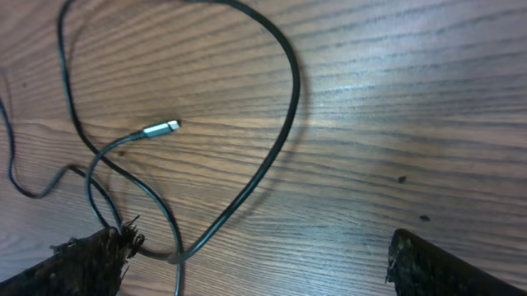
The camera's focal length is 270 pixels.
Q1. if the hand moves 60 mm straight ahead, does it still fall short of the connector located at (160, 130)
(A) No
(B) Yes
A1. (B)

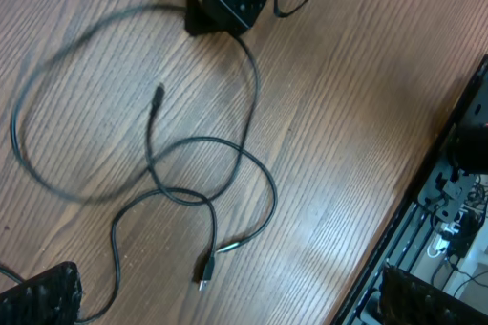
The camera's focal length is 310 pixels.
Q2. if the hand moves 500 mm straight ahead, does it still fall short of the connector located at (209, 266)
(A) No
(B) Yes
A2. (A)

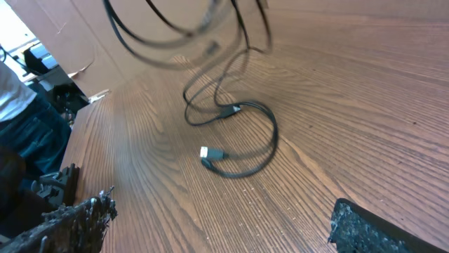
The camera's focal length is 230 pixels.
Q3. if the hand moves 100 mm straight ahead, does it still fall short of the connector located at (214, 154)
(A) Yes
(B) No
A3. (A)

